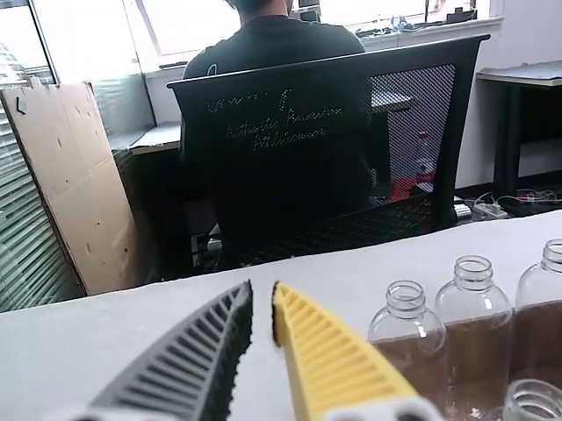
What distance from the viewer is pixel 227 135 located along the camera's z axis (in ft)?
2.020

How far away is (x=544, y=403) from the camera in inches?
5.36

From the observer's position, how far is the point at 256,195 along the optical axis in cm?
66.9

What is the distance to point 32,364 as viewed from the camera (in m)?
0.356

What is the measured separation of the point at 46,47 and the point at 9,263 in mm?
535

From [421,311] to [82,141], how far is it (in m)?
1.043

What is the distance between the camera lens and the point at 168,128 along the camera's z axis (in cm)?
163.2

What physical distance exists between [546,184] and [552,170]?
7.6 cm

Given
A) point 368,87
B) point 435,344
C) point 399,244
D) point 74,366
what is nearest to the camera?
point 435,344

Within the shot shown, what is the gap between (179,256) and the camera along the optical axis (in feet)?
5.497

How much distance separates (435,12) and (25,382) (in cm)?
222.4

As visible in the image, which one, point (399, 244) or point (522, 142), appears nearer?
point (399, 244)

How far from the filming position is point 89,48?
1214 millimetres

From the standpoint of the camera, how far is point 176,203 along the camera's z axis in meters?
1.665

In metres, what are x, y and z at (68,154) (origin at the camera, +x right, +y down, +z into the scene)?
(-0.507, -0.136, 0.947)

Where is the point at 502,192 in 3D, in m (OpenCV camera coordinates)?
(1.058, -0.092, 1.904)

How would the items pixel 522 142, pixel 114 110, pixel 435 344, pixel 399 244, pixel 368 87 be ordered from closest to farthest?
1. pixel 435 344
2. pixel 399 244
3. pixel 368 87
4. pixel 114 110
5. pixel 522 142

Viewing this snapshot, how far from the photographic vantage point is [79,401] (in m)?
0.310

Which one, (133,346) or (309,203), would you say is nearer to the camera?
(133,346)

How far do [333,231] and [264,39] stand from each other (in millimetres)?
361

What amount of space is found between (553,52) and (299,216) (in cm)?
189.0

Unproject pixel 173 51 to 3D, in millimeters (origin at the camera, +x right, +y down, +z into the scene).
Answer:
(-484, -717, 1773)

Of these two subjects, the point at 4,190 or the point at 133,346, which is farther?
the point at 4,190
